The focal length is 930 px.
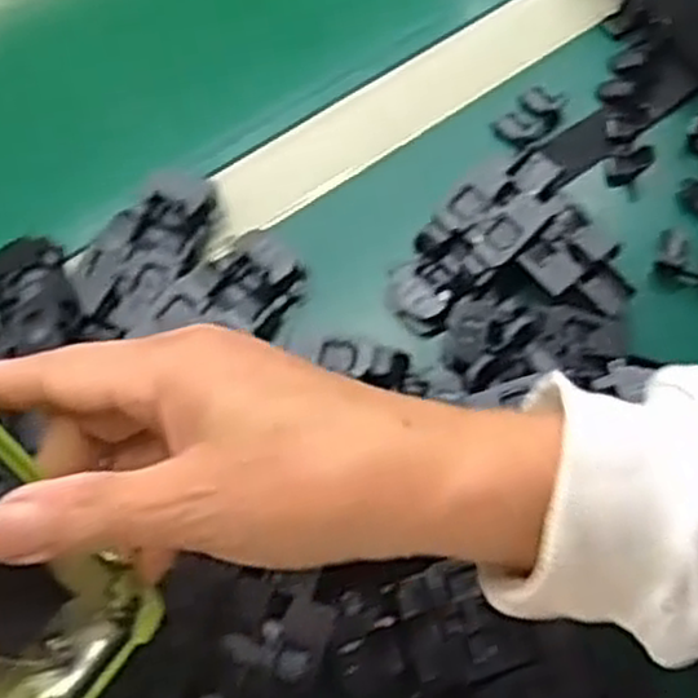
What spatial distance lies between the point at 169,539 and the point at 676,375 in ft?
0.522

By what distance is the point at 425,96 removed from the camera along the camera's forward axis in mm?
489

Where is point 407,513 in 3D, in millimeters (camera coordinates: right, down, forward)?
(17, 43, 259)

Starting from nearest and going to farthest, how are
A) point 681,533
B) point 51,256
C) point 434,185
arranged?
point 681,533, point 51,256, point 434,185

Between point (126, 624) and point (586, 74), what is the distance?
35.0 centimetres

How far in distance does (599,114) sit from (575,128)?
15 millimetres

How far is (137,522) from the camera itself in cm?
26.7

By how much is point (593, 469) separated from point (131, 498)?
0.126 metres

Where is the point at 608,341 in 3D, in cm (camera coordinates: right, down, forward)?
(11.7, -0.4, 41.3)

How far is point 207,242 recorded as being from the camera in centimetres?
44.7

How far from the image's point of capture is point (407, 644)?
379 mm

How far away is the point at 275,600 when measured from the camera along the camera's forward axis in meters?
0.385

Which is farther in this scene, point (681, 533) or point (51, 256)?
point (51, 256)

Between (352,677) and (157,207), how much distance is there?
0.730ft

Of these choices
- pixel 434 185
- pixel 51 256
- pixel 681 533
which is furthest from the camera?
pixel 434 185

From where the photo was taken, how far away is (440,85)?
488mm

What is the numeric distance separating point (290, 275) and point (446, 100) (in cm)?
13.9

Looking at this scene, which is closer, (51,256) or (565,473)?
(565,473)

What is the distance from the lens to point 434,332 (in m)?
0.437

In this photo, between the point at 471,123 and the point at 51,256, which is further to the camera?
the point at 471,123

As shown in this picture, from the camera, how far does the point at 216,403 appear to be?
0.266 metres

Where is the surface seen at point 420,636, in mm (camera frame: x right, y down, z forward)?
(29, 108, 378)

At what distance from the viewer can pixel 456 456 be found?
260 millimetres
